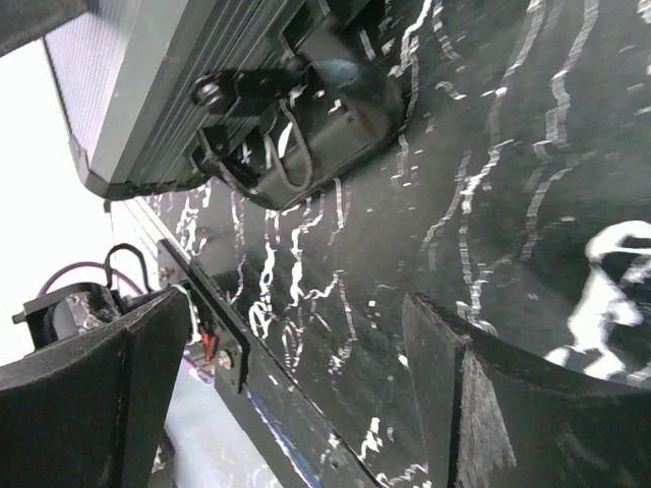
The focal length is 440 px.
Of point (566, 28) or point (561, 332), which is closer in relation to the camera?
point (566, 28)

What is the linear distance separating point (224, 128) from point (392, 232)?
0.390ft

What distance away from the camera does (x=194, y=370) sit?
51.9 centimetres

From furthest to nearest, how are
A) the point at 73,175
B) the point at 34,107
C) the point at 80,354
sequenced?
the point at 73,175, the point at 34,107, the point at 80,354

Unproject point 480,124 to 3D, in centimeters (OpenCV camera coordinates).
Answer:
(6.1, -4.7, 17.5)

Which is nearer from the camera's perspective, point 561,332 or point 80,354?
point 80,354

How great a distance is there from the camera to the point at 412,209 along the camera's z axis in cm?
21.1

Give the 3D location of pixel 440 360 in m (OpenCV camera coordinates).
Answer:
(0.027, 0.028, 0.105)

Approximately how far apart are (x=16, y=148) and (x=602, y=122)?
0.641m

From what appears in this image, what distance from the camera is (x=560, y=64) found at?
0.486 ft

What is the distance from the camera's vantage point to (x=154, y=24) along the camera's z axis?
0.548 ft

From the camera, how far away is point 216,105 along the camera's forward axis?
0.692ft

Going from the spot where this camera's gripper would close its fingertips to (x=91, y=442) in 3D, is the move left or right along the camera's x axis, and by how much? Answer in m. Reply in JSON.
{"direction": "left", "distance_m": 0.035}

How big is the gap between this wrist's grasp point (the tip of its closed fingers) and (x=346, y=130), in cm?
9.2

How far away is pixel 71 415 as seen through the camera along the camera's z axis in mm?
77

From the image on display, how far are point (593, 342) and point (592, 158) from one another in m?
0.065

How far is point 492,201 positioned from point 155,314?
0.436 feet

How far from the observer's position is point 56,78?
31.4cm

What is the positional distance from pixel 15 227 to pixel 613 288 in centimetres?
69.8

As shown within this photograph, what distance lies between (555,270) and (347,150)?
10.4 cm

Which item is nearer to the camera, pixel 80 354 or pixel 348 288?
pixel 80 354

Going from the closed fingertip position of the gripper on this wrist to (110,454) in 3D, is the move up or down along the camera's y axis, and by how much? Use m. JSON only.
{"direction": "down", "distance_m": 0.026}

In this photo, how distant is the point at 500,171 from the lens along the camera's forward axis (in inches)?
6.78

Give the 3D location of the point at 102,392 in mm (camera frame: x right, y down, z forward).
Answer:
(-46, 30, 88)

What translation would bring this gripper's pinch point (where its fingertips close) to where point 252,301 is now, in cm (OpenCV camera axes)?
(-4.9, 2.8, 21.2)

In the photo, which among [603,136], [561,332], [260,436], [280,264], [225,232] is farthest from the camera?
[260,436]

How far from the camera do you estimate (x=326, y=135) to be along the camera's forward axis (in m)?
0.212
